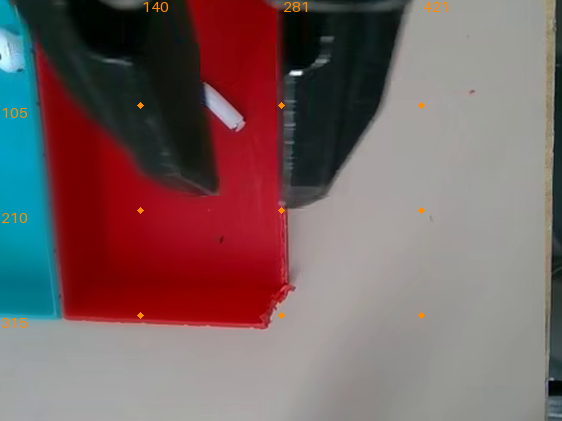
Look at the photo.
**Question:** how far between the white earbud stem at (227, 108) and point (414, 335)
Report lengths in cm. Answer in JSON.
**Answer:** {"answer_cm": 10.9}

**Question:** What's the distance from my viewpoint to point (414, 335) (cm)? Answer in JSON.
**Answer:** {"answer_cm": 17.8}

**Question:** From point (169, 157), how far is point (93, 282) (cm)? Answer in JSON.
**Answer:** {"answer_cm": 12.1}

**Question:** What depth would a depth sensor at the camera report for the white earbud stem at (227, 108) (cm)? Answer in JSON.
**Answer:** {"answer_cm": 16.5}

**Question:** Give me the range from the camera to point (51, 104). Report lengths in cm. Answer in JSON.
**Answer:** {"answer_cm": 15.5}

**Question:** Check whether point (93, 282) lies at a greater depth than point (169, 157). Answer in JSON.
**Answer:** {"answer": true}

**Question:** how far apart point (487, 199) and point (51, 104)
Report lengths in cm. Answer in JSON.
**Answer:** {"answer_cm": 15.2}

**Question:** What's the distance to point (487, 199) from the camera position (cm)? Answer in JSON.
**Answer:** {"answer_cm": 16.7}

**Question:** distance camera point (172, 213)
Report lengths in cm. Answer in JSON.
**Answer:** {"answer_cm": 18.1}

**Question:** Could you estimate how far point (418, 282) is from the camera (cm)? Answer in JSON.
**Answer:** {"answer_cm": 17.5}

